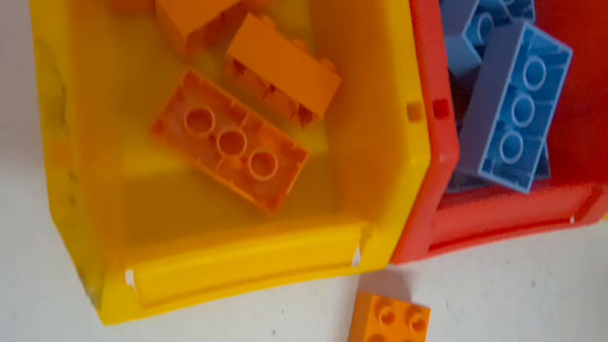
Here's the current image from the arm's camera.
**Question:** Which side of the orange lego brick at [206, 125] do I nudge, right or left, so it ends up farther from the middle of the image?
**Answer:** right

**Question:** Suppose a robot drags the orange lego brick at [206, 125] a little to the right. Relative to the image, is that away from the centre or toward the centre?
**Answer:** toward the centre

